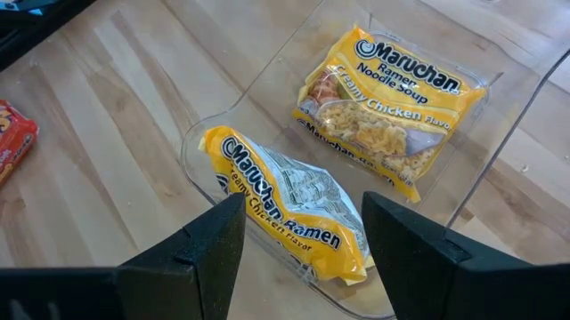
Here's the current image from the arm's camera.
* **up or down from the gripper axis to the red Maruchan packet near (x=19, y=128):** Down
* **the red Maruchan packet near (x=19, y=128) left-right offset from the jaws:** Left by 31.1 centimetres
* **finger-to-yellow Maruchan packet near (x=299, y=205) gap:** 7.6 centimetres
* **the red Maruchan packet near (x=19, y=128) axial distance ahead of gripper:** 22.0 centimetres
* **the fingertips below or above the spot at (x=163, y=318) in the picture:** Above
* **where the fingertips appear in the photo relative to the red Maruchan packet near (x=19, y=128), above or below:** Below
